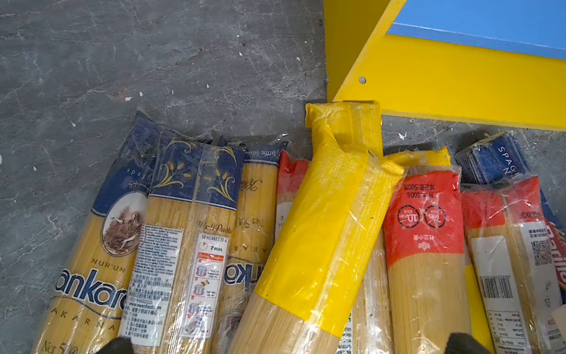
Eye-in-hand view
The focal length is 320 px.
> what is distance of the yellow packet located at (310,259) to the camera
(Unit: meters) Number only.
0.268
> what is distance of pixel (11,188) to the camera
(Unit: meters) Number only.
0.314
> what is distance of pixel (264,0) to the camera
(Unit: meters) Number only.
0.419
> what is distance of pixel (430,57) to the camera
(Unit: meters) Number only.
0.426
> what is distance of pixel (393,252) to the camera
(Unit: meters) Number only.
0.315
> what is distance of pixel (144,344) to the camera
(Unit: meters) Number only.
0.262
